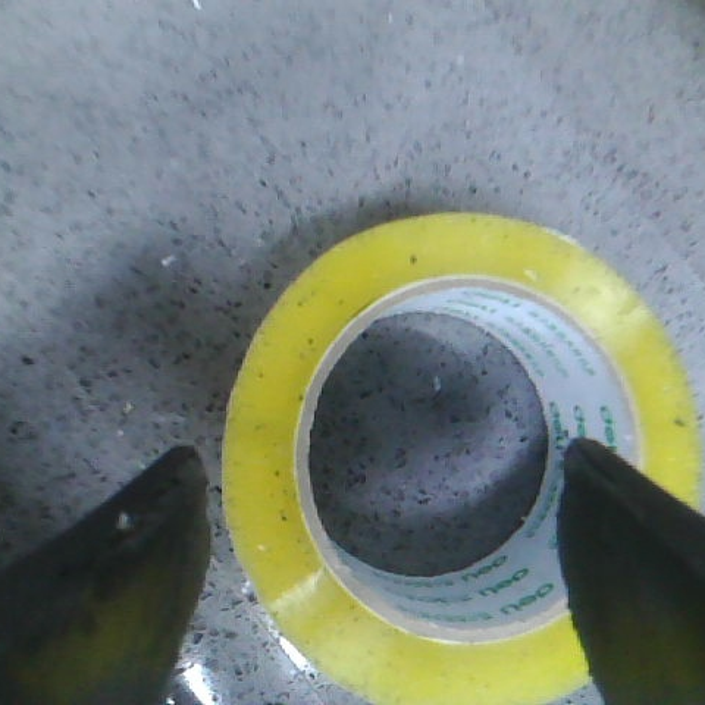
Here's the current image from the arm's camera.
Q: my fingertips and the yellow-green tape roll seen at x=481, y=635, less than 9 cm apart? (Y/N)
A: Y
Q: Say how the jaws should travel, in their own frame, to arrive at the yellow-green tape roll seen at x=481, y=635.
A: right 2.2 cm, down 4.6 cm, forward 2.6 cm
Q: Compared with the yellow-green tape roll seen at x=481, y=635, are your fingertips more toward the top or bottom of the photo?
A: top
